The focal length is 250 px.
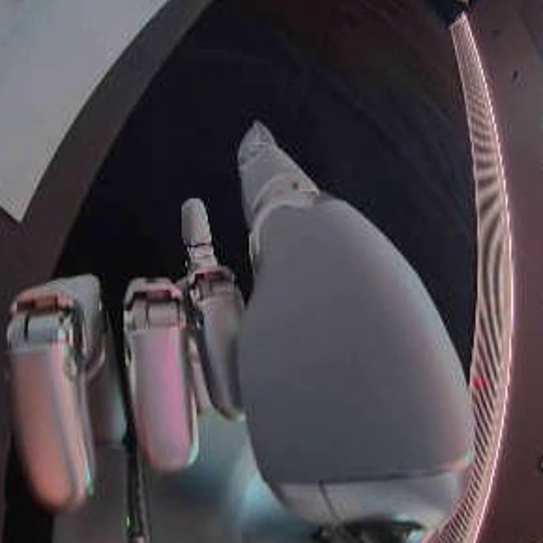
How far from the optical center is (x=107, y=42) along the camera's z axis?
169 millimetres

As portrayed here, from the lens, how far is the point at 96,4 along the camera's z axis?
4.94 inches

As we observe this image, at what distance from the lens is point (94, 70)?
17.4 cm

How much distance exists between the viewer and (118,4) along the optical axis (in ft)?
0.499

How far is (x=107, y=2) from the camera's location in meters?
0.136

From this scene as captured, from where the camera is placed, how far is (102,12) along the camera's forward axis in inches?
5.43

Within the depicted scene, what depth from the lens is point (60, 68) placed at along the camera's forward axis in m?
0.128

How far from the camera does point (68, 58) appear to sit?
131mm
